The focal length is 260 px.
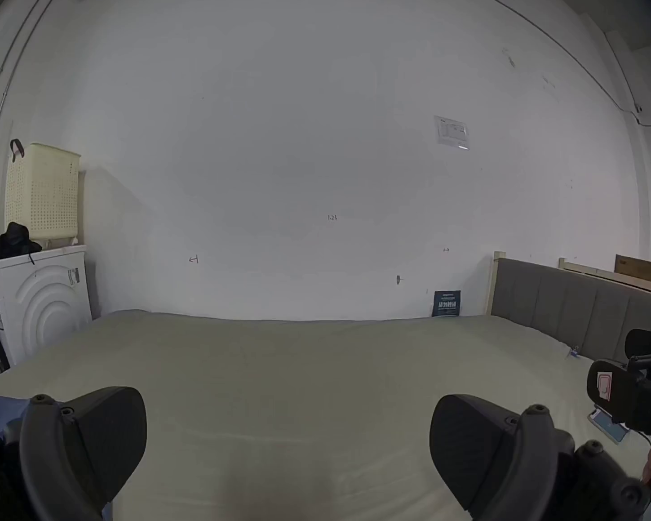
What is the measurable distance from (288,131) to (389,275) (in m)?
0.82

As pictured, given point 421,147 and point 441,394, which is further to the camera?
point 421,147

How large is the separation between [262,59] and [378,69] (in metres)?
0.59

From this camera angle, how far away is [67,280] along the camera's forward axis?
73.6cm

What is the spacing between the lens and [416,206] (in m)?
1.20

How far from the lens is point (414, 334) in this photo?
0.98 metres

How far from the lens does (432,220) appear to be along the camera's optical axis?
47.99 inches

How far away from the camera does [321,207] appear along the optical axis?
113.2 centimetres

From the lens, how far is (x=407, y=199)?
1.19 metres

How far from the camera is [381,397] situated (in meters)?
0.56

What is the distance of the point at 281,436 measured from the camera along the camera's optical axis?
40.6 cm

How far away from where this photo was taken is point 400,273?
4.010 ft

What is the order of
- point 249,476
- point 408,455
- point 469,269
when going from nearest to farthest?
point 249,476, point 408,455, point 469,269

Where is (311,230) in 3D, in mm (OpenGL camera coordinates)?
(-63, 135, -1136)

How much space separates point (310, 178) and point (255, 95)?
494 millimetres

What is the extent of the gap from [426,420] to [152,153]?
1.47m

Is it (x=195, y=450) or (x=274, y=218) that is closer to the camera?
(x=195, y=450)

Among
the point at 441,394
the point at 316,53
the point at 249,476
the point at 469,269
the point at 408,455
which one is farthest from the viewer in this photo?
the point at 469,269

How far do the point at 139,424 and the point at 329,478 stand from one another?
0.39 m

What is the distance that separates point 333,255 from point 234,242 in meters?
0.45

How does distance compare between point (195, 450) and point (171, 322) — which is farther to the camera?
point (171, 322)

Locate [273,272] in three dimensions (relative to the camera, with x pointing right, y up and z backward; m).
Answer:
(-0.234, -0.054, -1.131)

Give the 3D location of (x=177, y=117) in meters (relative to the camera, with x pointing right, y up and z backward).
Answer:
(-0.691, 0.718, -0.976)
